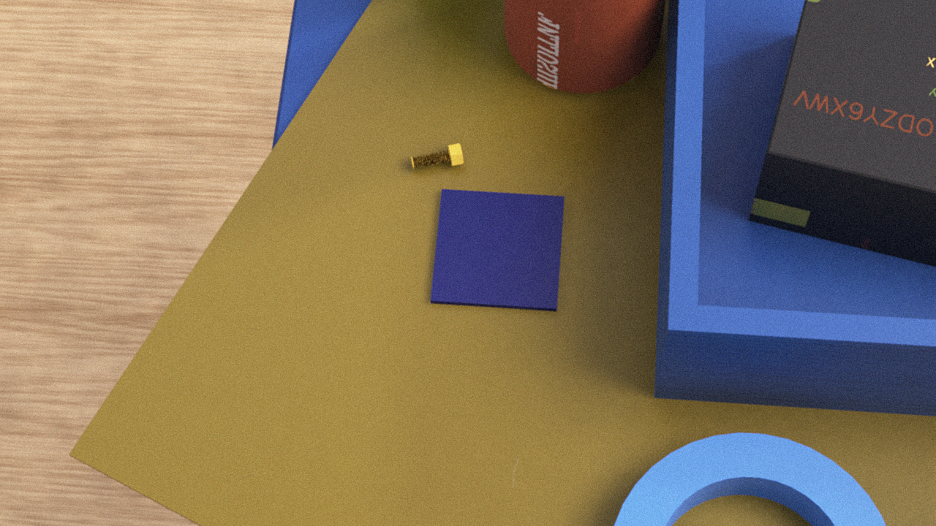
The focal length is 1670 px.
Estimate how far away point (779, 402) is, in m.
0.707
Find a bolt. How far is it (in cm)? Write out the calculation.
Pixel: (442, 157)
Edges: (411, 163), (462, 153)
Size in pixels = √((462 - 411)² + (163 - 153)²) = 52 px
Real size ≈ 2.3 cm
Distance = focal length · real size / size in pixels = 1670 · 2.3 / 52 = 73.9 cm
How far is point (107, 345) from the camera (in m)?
1.398
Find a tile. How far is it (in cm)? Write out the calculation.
Pixel: (498, 250)
Edges: (436, 245), (560, 253)
Size in pixels = √((560 - 436)² + (253 - 245)²) = 124 px
Real size ≈ 5.5 cm
Distance = focal length · real size / size in pixels = 1670 · 5.5 / 124 = 74.1 cm
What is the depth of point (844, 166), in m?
0.684
